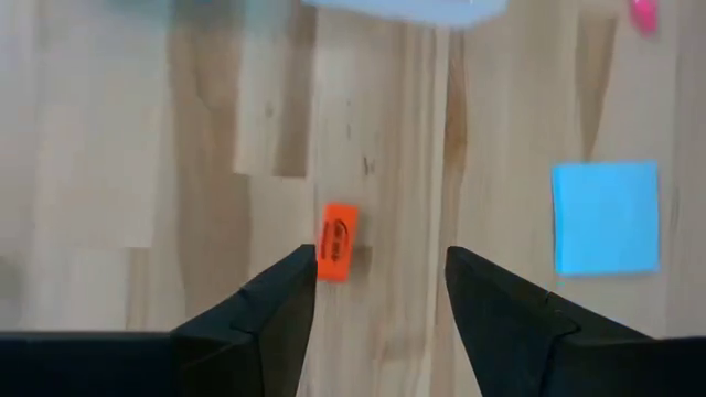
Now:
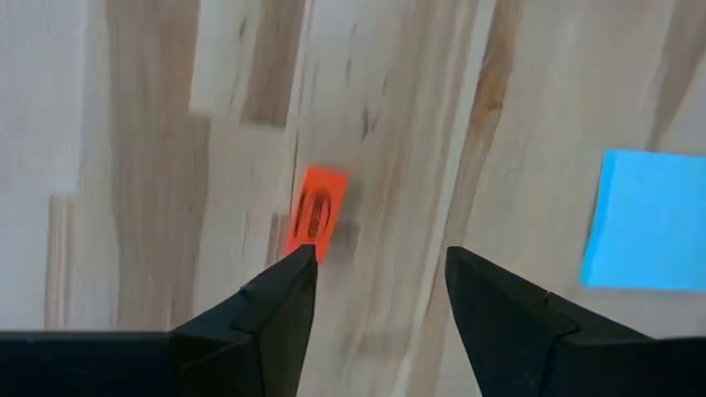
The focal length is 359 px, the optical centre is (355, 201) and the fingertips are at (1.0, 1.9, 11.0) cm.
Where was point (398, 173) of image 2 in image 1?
[396, 202]
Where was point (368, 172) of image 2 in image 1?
[373, 204]
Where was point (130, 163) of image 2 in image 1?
[191, 217]
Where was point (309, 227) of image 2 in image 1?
[332, 251]
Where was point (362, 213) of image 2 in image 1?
[372, 237]
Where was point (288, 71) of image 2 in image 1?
[305, 137]
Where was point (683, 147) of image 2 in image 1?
[609, 158]
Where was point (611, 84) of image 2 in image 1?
[544, 118]
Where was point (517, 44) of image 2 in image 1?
[469, 97]
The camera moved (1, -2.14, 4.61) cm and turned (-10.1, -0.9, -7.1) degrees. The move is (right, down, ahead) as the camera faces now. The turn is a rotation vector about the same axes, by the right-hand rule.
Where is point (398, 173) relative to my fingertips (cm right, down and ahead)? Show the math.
Match in image 1: (396, 202)
Lens distortion: small
Without the rotation = (396, 202) rotated by (10.1, 0.9, 7.1) degrees = (406, 144)
Parallax in y = 144 - 173 = -29 px
Pixels from centre = 144 - 201 = -57 px
Depth = (focal length * move down - pixels from centre * move ahead) / parallax = (359 * (-2.14) - (-57) * 4.61) / (-29) = (-768.26 - (-262.77)) / (-29) = -505.49 / (-29) = 17.4 cm
Right of the camera = (x - centre x) * depth / focal length = (398 - 355) * 17.4 / 359 = 2.1 cm
Down from the camera = (y - centre y) * depth / focal length = (173 - 201) * 17.4 / 359 = -1.4 cm
From the fingertips = (right, down, depth) - fingertips = (2.1, -1.4, 17.4) - (1.0, 1.9, 11.0) = (1.1, -3.3, 6.4) cm
Between the fingers? no
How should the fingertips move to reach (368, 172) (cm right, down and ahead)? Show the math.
Match in image 1: (373, 204)
Lens distortion: small
Without the rotation = (373, 204) rotated by (10.1, 0.9, 7.1) degrees = (382, 143)
Parallax in y = 143 - 172 = -29 px
Pixels from centre = 143 - 201 = -58 px
Depth = (focal length * move down - pixels from centre * move ahead) / parallax = (359 * (-2.14) - (-58) * 4.61) / (-29) = (-768.26 - (-267.38)) / (-29) = -500.88 / (-29) = 17.3 cm
Right of the camera = (x - centre x) * depth / focal length = (368 - 355) * 17.3 / 359 = 0.6 cm
Down from the camera = (y - centre y) * depth / focal length = (172 - 201) * 17.3 / 359 = -1.4 cm
From the fingertips = (right, down, depth) - fingertips = (0.6, -1.4, 17.3) - (1.0, 1.9, 11.0) = (-0.4, -3.3, 6.3) cm
Between the fingers? no
